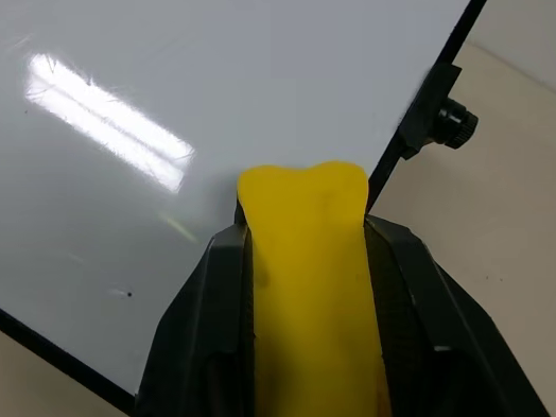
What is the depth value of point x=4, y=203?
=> About 0.099 metres.
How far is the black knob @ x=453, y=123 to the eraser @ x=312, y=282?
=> Somewhere around 0.072 metres.
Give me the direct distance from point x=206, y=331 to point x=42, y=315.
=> They're about 0.052 metres apart.
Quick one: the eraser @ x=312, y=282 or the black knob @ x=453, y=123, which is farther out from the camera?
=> The black knob, by depth.
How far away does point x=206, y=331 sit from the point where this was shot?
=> 0.064 metres from the camera.
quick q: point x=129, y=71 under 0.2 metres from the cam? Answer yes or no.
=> Yes
